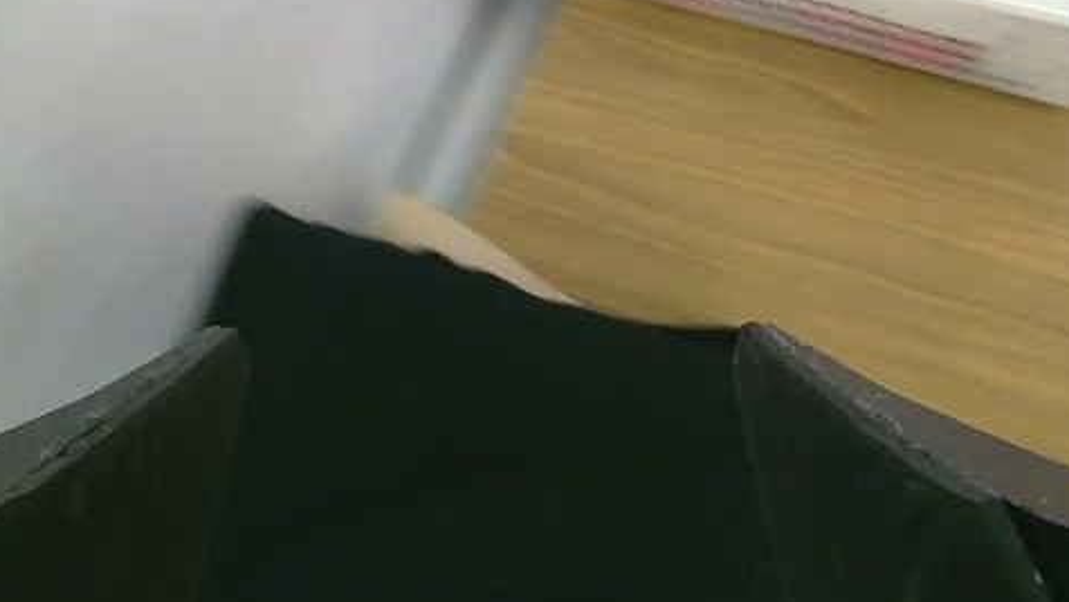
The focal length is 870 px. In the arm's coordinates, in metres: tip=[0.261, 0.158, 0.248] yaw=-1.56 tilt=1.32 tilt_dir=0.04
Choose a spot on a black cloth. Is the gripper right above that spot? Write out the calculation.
Black cloth: at (492, 551)
Going straight down, the gripper lands at: (549, 506)
Gap right in the picture ~ -0.022 m
Gap up in the picture ~ -0.016 m
Picture right, in the arm's axes = (cos(yaw), sin(yaw)) = (cos(-1.56), sin(-1.56)) = (0.011, -1.000)
Picture up, in the arm's axes = (-sin(yaw), cos(yaw)) = (1.000, 0.011)
Move = gap right * picture right + gap up * picture up = -0.022 * (0.011, -1.000) + (-0.016) * (1.000, 0.011) = (-0.016, 0.022) m
New position = tip + move = (0.261, 0.158) + (-0.016, 0.022) = (0.245, 0.180) m
Distance to move = sqrt((-0.016)**2 + 0.022**2) = 0.027 m
Lined up (within 0.02 m)? 0.027 >= 0.02, so no
